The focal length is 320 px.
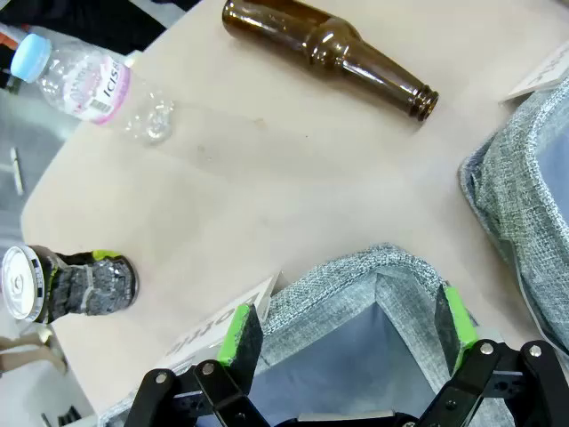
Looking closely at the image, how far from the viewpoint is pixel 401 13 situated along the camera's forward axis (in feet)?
0.794

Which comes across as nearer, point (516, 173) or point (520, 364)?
point (520, 364)

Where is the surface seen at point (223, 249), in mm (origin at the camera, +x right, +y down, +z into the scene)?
(-52, 26, 269)

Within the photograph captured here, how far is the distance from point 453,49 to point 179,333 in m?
0.356

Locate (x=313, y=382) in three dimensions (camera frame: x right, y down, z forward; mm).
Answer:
(22, 130, 233)

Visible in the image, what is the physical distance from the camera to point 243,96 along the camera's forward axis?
0.913 feet

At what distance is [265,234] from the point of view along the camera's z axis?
0.853ft

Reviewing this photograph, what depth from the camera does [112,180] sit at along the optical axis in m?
0.316

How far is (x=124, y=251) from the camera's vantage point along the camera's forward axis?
302 millimetres

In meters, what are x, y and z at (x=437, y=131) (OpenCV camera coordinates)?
(0.120, -0.069, 0.227)

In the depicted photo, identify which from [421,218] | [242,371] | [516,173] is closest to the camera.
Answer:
[242,371]

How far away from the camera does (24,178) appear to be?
1.625 meters

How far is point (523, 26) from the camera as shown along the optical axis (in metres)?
0.206

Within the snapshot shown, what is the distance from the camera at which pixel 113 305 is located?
10.72 inches

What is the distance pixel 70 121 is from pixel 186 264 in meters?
1.767

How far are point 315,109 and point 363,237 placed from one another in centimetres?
11.2

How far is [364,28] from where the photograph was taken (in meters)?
0.251

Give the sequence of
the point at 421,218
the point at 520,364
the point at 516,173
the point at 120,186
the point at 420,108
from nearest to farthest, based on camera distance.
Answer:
the point at 520,364
the point at 516,173
the point at 420,108
the point at 421,218
the point at 120,186

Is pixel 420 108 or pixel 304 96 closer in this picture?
pixel 420 108

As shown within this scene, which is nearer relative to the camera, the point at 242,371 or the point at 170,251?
the point at 242,371

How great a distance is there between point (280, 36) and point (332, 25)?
0.141ft

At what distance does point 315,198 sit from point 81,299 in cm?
21.7

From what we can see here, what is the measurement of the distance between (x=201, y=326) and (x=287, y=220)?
0.383 ft
